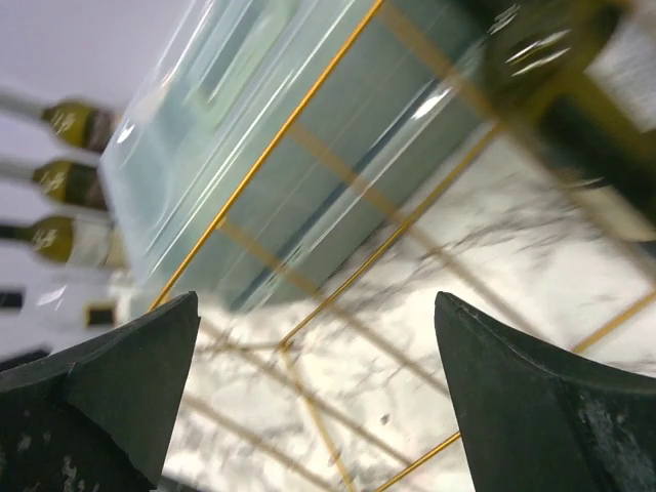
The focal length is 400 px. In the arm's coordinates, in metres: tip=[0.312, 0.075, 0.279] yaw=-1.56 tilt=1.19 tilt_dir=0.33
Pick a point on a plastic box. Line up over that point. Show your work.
Plastic box: pixel (240, 64)
Going straight down, the gripper lands at: (511, 317)
Error right in the image ≈ -0.104 m
Error up in the image ≈ 0.174 m
Image right, in the arm's axes = (cos(yaw), sin(yaw)) = (cos(-1.56), sin(-1.56)) = (0.011, -1.000)
Image up, in the arm's axes = (-sin(yaw), cos(yaw)) = (1.000, 0.011)
Move = error right × image right + error up × image up = -0.104 × (0.011, -1.000) + 0.174 × (1.000, 0.011) = (0.173, 0.106) m
New position = tip + move = (0.312, 0.075) + (0.173, 0.106) = (0.485, 0.181) m
Distance to move = √(0.173² + 0.106²) = 0.203 m
Lined up already (within 0.02 m)? 0.203 ≥ 0.02, so no
